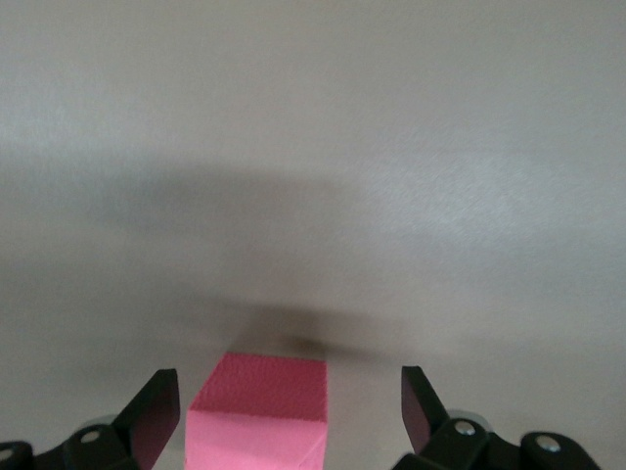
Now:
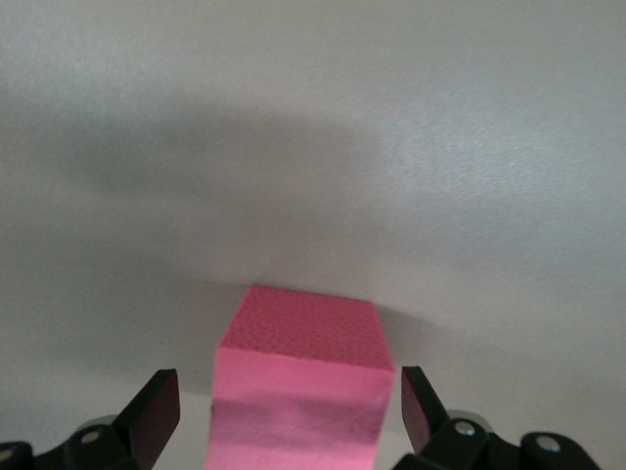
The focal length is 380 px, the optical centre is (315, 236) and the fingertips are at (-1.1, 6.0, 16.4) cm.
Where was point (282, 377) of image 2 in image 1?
[239, 431]
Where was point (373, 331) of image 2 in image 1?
[319, 388]
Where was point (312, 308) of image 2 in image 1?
[272, 371]
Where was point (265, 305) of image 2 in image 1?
[233, 370]
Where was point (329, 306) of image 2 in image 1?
[286, 368]
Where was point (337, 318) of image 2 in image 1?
[291, 379]
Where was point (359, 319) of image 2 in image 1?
[309, 378]
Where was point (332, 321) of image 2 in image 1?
[286, 382]
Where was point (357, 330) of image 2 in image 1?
[305, 388]
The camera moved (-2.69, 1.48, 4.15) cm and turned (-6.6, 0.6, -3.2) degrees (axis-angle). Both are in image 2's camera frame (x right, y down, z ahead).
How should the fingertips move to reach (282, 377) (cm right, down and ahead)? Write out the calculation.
Same point in image 1: (239, 431)
Lens distortion: small
Without the rotation = (239, 431) rotated by (6.6, -0.6, 3.2) degrees = (230, 375)
Shift in x = 230 − 282 = -52 px
Pixels from centre = 230 − 315 = -85 px
Depth = (focal length × move right − pixels from centre × move ahead) ÷ shift = (380 × (-2.69) − (-85) × 4.15) ÷ (-52) = (-1022.2 − (-352.75)) ÷ (-52) = -669.45 ÷ (-52) = 12.9 cm
Right of the camera = (x − centre x) × depth ÷ focal length = (282 − 315) × 12.9 ÷ 380 = -1.1 cm
Down from the camera = (y − centre y) × depth ÷ focal length = (377 − 236) × 12.9 ÷ 380 = 4.8 cm
Offset = (right, down, depth) − fingertips = (-1.1, 4.8, 12.9) − (-1.1, 6.0, 16.4) = (0.0, -1.2, -3.5) cm
Would closing now pinch that exact spot? maybe
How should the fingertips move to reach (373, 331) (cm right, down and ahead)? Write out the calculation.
Same point in image 1: (319, 388)
Lens distortion: small
Without the rotation = (319, 388) rotated by (6.6, -0.6, 3.2) degrees = (308, 339)
Shift in x = 308 − 373 = -65 px
Pixels from centre = 308 − 315 = -7 px
Depth = (focal length × move right − pixels from centre × move ahead) ÷ shift = (380 × (-2.69) − (-7) × 4.15) ÷ (-65) = (-1022.2 − (-29.05)) ÷ (-65) = -993.15 ÷ (-65) = 15.3 cm
Right of the camera = (x − centre x) × depth ÷ focal length = (373 − 315) × 15.3 ÷ 380 = 2.3 cm
Down from the camera = (y − centre y) × depth ÷ focal length = (331 − 236) × 15.3 ÷ 380 = 3.8 cm
Offset = (right, down, depth) − fingertips = (2.3, 3.8, 15.3) − (-1.1, 6.0, 16.4) = (3.4, -2.2, -1.1) cm
Would closing now pinch that exact spot? no
